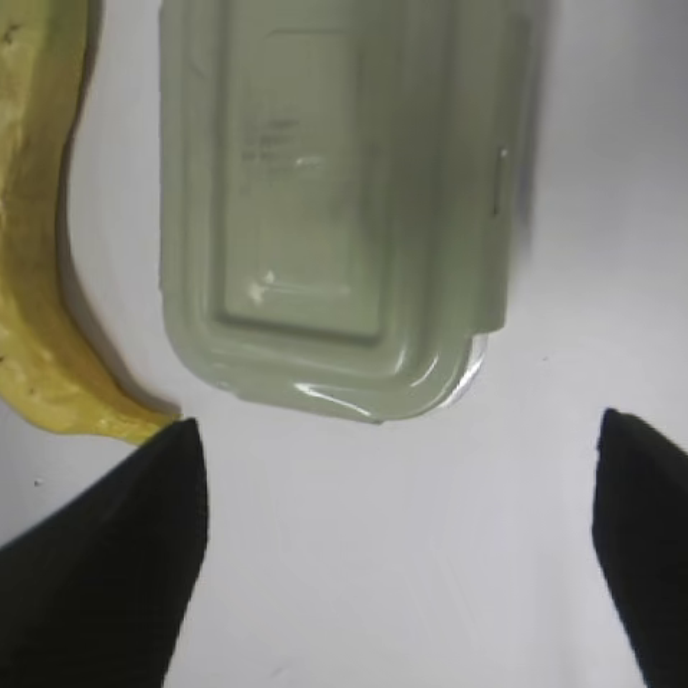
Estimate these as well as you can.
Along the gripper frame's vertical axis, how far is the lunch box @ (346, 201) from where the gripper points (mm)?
23 mm up in the tool frame.
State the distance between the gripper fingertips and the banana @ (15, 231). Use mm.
It measures 218 mm.
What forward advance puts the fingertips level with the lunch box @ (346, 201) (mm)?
87 mm ahead.
